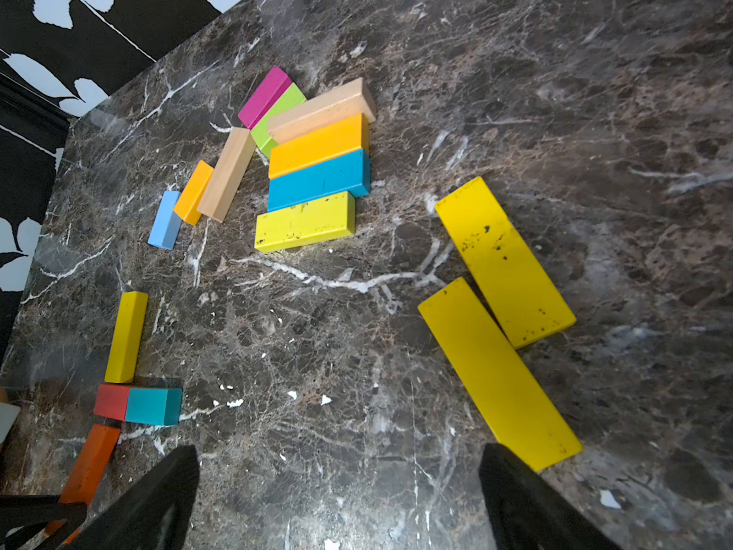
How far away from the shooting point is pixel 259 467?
0.217m

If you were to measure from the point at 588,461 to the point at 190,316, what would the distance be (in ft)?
1.014

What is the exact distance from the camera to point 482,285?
0.176m

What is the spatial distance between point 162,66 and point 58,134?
37.3cm

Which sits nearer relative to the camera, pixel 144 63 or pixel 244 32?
pixel 244 32

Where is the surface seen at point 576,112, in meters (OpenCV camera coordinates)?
(0.120, -0.087, 0.195)

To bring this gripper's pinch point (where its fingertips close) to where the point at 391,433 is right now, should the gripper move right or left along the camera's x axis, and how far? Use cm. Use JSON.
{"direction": "right", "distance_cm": 2.4}

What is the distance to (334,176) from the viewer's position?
238 mm

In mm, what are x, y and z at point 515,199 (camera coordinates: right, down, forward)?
(87, -42, 196)

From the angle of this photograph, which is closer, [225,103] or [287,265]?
[287,265]

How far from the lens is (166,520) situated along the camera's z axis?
0.239ft

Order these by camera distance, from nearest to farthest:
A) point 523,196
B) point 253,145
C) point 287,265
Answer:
point 523,196, point 287,265, point 253,145

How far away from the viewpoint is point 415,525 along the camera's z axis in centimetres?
17.1

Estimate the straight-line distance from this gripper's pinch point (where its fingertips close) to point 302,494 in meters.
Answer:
0.140

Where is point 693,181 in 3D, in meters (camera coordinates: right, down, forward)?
(0.154, -0.041, 0.166)

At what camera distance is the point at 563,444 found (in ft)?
0.477

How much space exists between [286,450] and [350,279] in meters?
0.122

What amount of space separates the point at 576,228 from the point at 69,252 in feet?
2.088

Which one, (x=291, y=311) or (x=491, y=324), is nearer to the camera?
(x=491, y=324)

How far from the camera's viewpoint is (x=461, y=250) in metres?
0.185

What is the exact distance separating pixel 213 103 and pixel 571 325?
41.4cm

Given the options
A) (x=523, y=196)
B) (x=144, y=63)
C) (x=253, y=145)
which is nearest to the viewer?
(x=523, y=196)

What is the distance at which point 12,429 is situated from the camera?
38.5 centimetres

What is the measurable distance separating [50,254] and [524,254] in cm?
69.1

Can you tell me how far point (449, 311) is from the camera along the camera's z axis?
0.180m

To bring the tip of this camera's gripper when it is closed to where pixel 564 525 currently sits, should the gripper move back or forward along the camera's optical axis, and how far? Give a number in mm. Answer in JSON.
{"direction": "back", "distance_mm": 26}

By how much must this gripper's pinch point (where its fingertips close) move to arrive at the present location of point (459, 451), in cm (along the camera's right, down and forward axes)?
(5.9, 3.7, 7.9)
